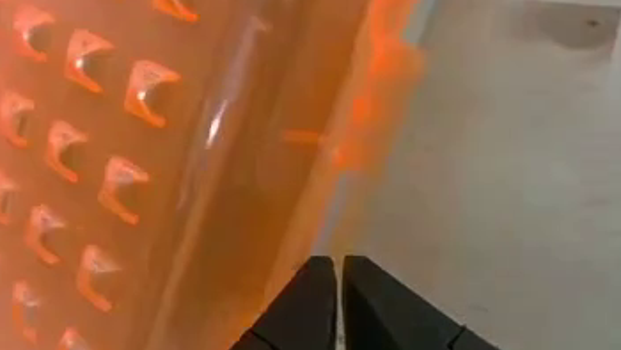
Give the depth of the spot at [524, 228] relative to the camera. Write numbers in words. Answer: twelve centimetres
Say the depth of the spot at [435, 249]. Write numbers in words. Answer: thirteen centimetres
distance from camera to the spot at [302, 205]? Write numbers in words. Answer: twelve centimetres
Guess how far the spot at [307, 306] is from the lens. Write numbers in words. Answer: eight centimetres
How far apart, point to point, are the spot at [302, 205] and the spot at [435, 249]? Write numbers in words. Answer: three centimetres
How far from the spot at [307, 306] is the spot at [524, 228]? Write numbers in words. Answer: six centimetres
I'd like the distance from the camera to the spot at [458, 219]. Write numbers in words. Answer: thirteen centimetres
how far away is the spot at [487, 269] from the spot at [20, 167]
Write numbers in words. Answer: ten centimetres
